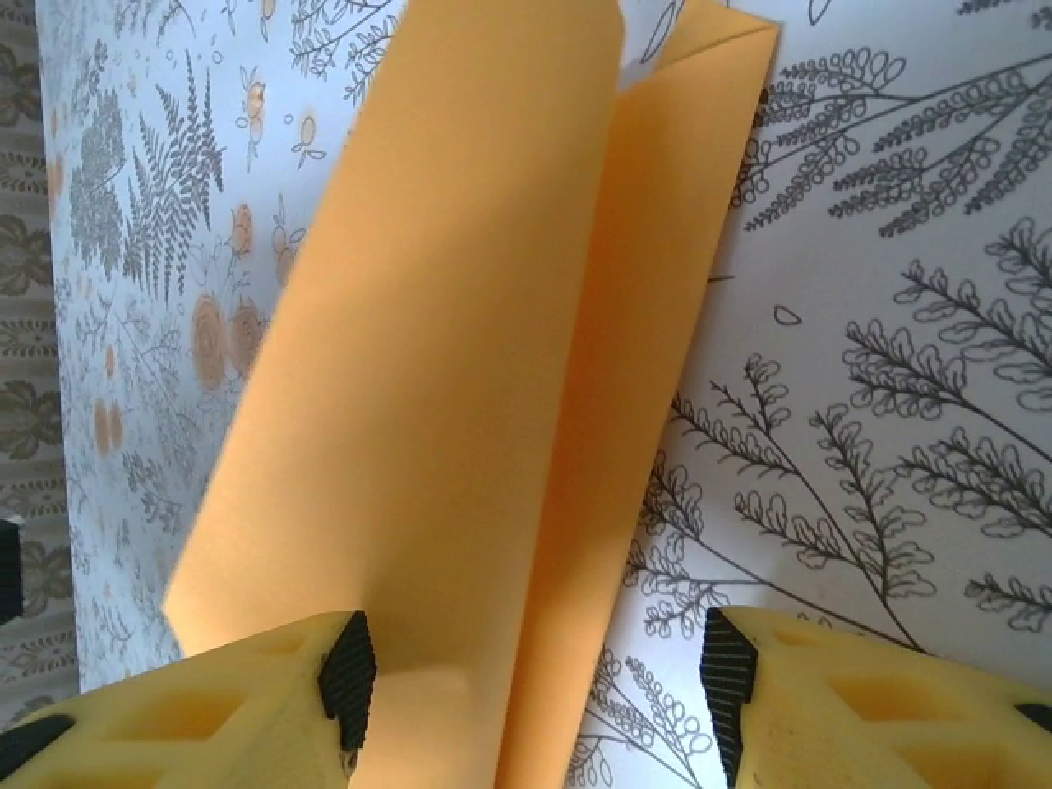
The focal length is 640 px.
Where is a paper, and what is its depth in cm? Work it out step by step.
Position in the image: (498, 188)
Opposite edges: (275, 320), (660, 432)
Apparent span = sqrt((660 - 275)^2 + (432 - 320)^2) = 401 px
Actual span ≈ 6.2 cm
Depth = focal length * actual span / apparent span = 640 * 6.2 / 401 = 9.9 cm
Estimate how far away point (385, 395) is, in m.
0.093
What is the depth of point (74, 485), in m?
0.491
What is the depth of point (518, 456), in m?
0.099
